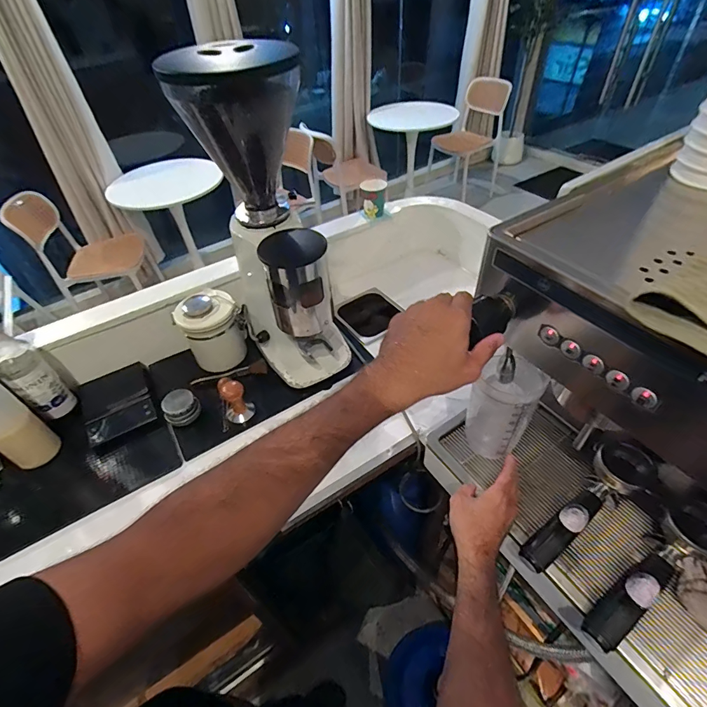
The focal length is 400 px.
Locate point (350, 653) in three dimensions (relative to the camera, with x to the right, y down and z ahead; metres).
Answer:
(-0.008, 0.861, 1.146)

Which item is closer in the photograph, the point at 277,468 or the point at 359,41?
the point at 277,468

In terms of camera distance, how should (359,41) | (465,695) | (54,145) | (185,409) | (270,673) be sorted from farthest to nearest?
1. (359,41)
2. (54,145)
3. (270,673)
4. (185,409)
5. (465,695)

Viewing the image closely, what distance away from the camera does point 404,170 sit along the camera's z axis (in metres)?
2.631

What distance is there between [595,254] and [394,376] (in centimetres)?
44.1

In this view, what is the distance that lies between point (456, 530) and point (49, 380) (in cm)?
73.5

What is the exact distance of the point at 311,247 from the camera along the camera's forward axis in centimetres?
70.6

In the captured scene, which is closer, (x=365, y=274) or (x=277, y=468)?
(x=277, y=468)

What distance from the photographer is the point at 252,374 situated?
87.1 cm

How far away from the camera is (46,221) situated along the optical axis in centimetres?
161.2

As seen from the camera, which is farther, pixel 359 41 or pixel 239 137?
pixel 359 41

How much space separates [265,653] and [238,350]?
85.1 centimetres

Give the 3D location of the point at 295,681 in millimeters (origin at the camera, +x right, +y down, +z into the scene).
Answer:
(-160, 902, 1097)

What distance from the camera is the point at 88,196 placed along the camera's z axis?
202.3 cm

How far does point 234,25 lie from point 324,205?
1.007 metres

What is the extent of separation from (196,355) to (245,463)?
63.8 cm

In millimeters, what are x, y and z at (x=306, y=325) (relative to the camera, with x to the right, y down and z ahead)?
(-88, -53, 755)

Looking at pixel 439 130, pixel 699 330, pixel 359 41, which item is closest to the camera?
pixel 699 330

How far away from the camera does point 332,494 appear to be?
0.703 meters

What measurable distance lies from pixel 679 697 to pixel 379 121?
103.19 inches

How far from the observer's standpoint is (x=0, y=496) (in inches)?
27.84

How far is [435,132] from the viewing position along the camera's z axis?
8.452 ft

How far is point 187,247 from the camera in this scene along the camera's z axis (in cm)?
220.0
